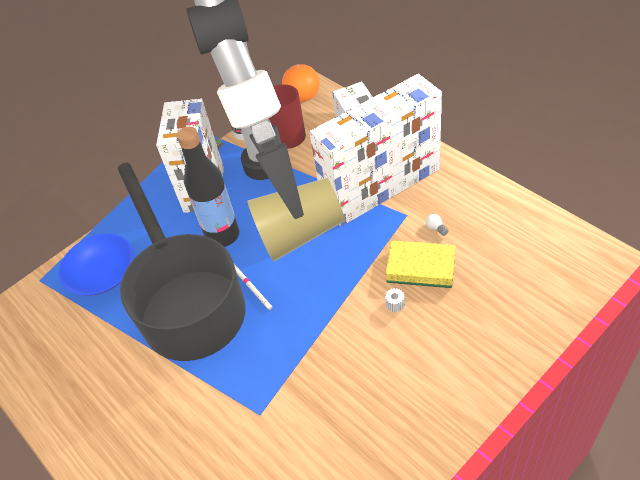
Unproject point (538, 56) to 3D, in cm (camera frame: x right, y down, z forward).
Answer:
(79.0, -66.4, 250.6)

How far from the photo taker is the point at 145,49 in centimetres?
281.3

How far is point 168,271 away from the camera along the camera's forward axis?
1.112 m

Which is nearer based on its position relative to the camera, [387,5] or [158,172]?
[158,172]

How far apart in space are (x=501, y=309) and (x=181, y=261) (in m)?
0.502

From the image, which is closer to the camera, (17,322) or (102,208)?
(17,322)

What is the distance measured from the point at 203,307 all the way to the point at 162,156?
25.3 centimetres

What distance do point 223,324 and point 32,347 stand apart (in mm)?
322

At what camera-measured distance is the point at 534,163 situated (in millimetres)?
2183

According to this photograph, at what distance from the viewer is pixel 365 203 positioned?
3.807 feet

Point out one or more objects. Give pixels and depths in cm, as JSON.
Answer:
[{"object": "gear", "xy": [395, 300], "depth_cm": 103.5}, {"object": "cup", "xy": [301, 229], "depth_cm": 90.0}]

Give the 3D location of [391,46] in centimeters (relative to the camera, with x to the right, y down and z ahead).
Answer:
(27.2, -73.7, 264.1)

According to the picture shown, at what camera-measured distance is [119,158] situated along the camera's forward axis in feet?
7.934

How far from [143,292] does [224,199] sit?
0.633ft

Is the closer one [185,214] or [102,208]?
[185,214]

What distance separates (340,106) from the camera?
1.247 m

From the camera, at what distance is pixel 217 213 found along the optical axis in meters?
1.102

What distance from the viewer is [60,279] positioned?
3.687 feet
